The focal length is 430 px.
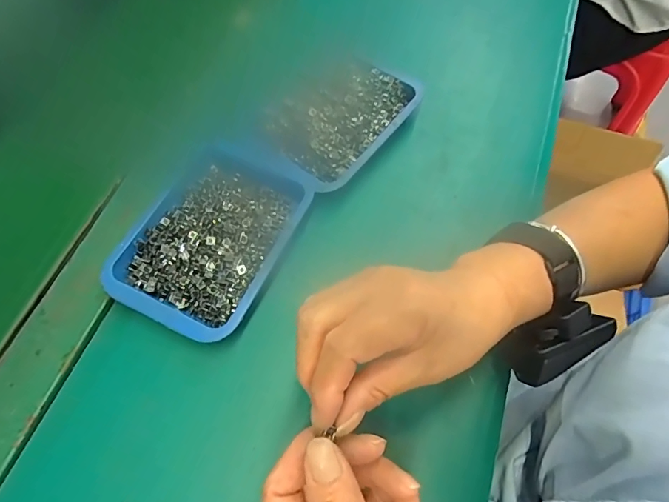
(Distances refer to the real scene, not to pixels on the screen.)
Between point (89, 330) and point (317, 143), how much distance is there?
0.23 meters

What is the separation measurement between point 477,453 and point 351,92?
31.2cm

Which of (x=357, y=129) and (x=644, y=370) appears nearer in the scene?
(x=644, y=370)

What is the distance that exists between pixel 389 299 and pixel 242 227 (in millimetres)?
187

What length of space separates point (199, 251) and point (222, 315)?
5.6 centimetres

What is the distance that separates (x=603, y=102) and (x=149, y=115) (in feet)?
5.11

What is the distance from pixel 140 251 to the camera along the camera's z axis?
0.34 metres

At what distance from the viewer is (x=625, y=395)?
0.775 ft

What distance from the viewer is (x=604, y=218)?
28.7 cm

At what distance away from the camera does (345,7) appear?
1.992 feet

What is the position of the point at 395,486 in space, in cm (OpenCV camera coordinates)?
(3.0, 11.6, 21.2)

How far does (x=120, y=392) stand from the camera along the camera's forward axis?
0.33m

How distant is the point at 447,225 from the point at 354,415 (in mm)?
210

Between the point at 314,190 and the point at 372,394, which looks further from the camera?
the point at 314,190

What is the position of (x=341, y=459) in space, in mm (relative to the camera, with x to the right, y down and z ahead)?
(3, 93, 192)

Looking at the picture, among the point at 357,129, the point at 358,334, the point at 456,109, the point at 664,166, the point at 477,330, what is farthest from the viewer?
the point at 456,109

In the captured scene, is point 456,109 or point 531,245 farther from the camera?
point 456,109

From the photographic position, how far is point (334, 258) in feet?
1.21

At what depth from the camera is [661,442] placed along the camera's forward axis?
20.6 cm

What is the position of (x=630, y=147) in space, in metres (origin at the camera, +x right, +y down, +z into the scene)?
(0.649, -0.226, 0.942)

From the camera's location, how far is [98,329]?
1.084 feet

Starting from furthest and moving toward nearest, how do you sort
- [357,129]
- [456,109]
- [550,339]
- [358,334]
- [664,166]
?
[456,109], [357,129], [664,166], [550,339], [358,334]

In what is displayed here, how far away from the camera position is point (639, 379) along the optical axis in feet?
0.77
